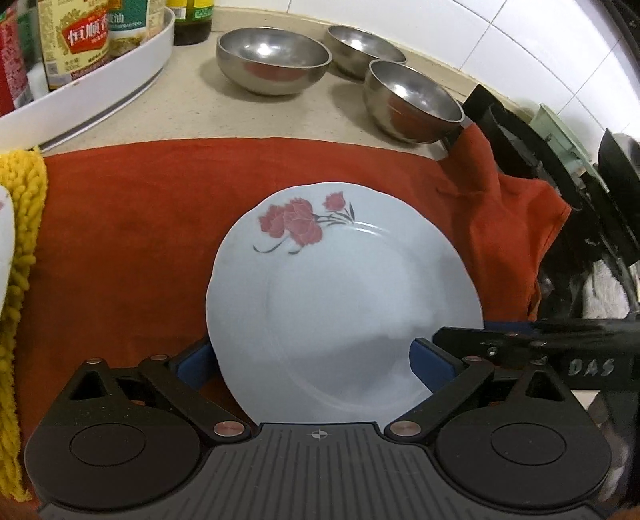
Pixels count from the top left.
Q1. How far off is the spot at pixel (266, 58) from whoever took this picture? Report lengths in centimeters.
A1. 25.9

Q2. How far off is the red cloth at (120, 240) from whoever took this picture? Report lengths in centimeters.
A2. 15.7

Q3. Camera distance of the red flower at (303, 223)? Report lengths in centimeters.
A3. 17.1

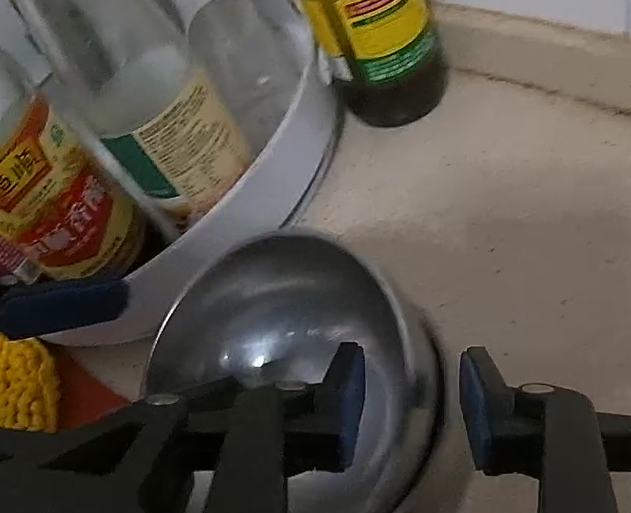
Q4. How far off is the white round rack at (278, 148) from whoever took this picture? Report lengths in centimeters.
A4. 30.1

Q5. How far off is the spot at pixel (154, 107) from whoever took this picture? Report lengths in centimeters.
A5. 24.3

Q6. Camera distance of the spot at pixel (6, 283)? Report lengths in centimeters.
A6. 18.9

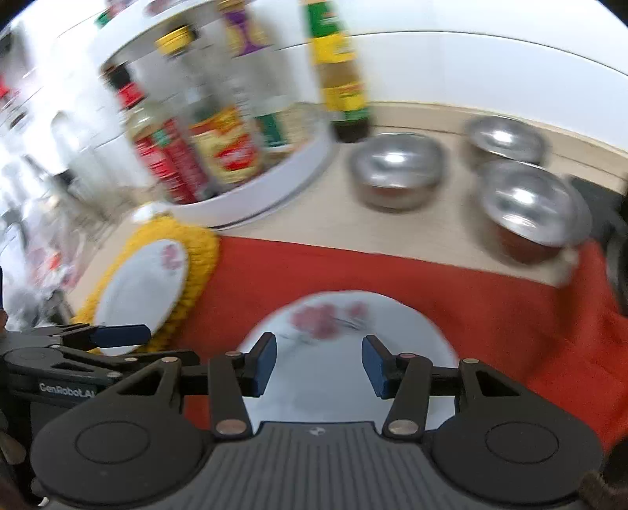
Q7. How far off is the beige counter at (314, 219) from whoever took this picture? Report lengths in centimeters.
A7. 34.7

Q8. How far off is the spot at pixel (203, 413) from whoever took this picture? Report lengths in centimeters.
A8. 22.5

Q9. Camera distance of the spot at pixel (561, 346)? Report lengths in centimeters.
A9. 14.9

